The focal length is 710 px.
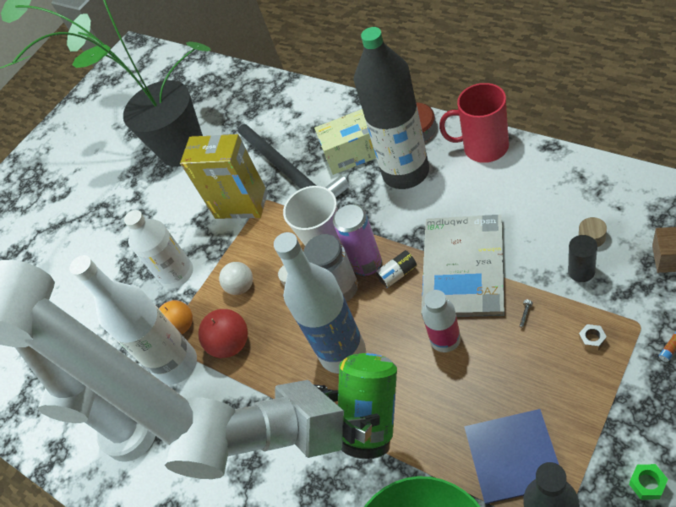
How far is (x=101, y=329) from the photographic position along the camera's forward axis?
1.262m

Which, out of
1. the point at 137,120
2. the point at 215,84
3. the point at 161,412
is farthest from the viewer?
the point at 215,84

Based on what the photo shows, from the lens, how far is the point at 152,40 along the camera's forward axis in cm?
172.7

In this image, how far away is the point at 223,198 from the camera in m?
1.283

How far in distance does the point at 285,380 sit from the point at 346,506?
221 millimetres

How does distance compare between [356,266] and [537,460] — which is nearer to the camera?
[537,460]

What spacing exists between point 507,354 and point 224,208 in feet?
1.887

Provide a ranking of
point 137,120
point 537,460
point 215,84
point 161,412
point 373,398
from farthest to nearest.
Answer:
point 215,84
point 137,120
point 537,460
point 373,398
point 161,412

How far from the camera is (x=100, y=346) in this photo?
0.783 m

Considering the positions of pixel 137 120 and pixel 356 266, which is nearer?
pixel 356 266

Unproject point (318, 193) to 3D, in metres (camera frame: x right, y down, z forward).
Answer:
(-0.032, -0.102, 1.198)

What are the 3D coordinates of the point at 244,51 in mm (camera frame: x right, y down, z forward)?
(-304, -660, 2323)

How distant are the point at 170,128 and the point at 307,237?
0.385m

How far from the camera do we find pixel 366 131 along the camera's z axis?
128.4 cm

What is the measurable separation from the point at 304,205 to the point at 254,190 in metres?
0.123

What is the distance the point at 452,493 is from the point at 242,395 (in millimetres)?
373

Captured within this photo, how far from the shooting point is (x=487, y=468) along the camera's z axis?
0.959 metres

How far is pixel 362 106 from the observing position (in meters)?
1.144

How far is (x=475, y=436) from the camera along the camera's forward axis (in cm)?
98.8

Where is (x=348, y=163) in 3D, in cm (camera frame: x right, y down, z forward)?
(2.0, -16.7, 132.4)

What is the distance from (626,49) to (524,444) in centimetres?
194.6

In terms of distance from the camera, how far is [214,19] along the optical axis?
7.099 ft

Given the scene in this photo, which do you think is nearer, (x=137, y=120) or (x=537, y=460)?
(x=537, y=460)
